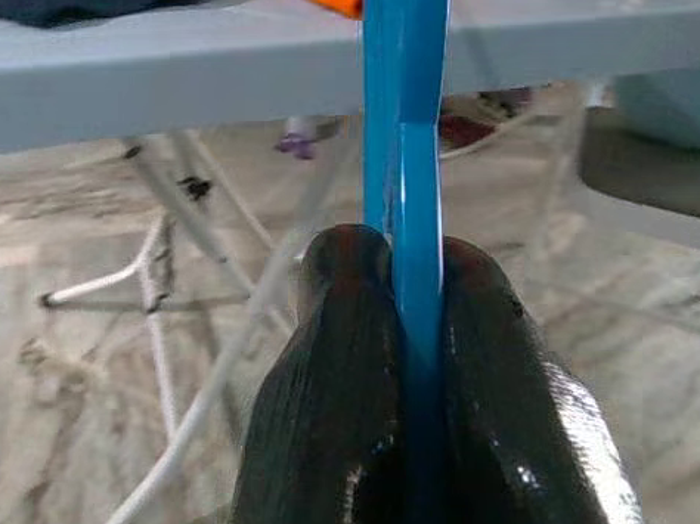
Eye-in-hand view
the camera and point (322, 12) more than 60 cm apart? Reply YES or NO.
NO

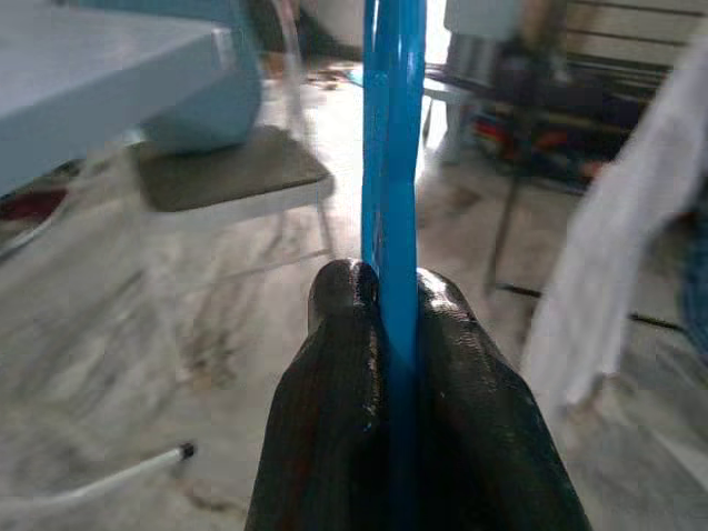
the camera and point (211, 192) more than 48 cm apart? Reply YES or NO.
YES

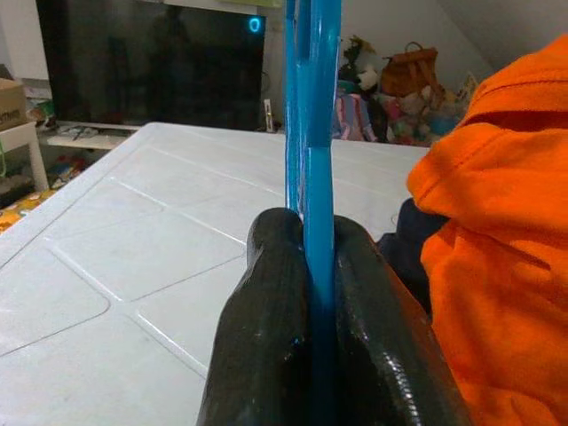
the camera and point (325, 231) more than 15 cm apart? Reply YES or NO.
NO

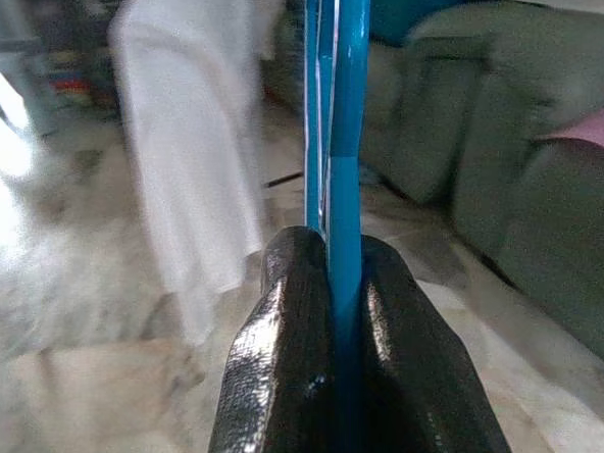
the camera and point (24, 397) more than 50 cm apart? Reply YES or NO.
YES

